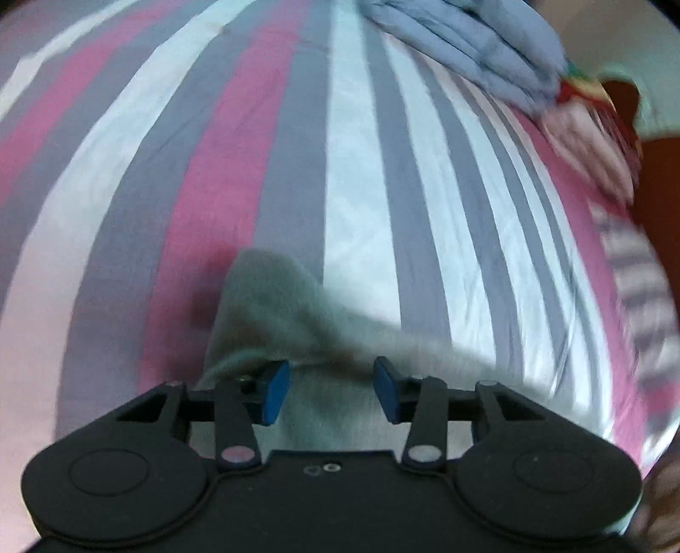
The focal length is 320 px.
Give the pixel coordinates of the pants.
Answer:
(271, 297)

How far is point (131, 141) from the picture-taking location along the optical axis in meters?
0.164

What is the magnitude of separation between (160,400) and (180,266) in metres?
0.085

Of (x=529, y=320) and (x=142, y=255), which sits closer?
(x=142, y=255)

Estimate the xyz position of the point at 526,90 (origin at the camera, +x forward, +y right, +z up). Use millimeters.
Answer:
(554, 480, 501)

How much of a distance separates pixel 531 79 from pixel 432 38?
11.12 inches

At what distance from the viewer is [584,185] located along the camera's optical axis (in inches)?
22.88

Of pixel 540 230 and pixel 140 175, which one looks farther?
pixel 540 230

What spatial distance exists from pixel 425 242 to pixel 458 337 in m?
0.073

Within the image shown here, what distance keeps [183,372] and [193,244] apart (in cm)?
6.7

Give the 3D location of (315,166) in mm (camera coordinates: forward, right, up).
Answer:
(212, -12, 89)

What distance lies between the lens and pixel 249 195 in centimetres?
18.2

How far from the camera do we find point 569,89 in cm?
51.2

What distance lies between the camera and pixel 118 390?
11.4 cm

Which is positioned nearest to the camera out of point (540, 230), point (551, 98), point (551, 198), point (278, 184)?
point (278, 184)

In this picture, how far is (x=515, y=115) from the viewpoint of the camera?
51.2 cm

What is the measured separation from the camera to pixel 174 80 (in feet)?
0.644

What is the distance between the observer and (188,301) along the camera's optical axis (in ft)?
0.478
